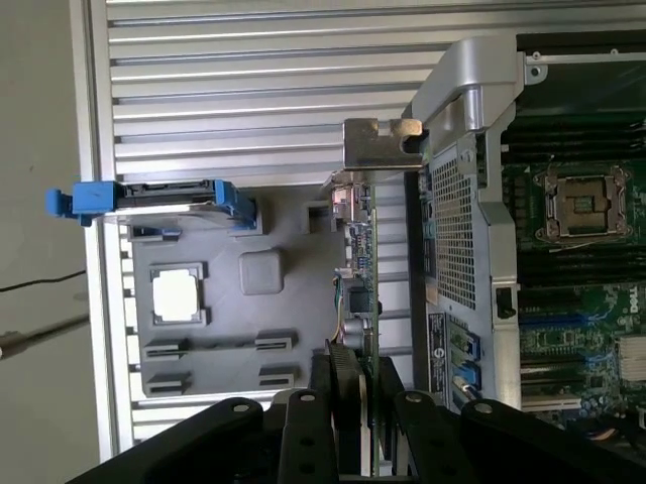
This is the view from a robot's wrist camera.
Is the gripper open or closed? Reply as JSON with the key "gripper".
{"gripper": "closed"}

Length of the straight line joining pixel <500, 46> and the silver end bracket at <381, 144>? Round it. Reply in plain English.
distance from pixel <500, 46> to the silver end bracket at <381, 144> is roughly 7 inches

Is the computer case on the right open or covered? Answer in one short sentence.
The computer case is open, with its green circuit board showing.

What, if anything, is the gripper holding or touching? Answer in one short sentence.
It is holding a green circuit card with a metal bracket at its far end.

